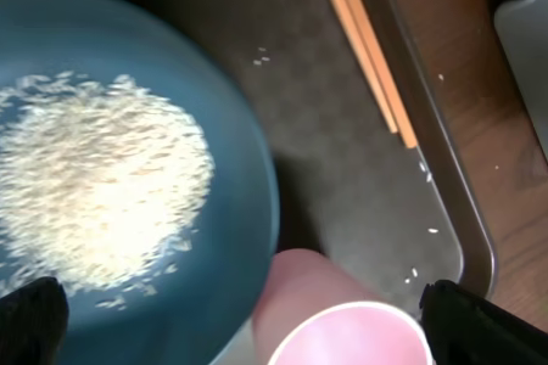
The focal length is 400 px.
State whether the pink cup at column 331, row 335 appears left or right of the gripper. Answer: Right.
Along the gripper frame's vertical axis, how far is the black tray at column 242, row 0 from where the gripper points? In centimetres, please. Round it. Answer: 6 centimetres up.
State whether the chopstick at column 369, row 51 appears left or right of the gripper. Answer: Right.
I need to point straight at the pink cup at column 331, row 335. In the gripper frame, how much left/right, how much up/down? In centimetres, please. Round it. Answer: 5 centimetres right; 11 centimetres down.
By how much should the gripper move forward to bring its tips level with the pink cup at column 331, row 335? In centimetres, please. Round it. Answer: Approx. 8 centimetres.
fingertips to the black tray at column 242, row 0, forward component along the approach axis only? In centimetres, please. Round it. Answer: Approx. 16 centimetres.
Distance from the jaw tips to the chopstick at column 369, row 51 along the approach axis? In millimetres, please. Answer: Approx. 161 millimetres.
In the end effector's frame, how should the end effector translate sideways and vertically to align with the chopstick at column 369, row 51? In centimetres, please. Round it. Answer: 7 centimetres right; 3 centimetres up.
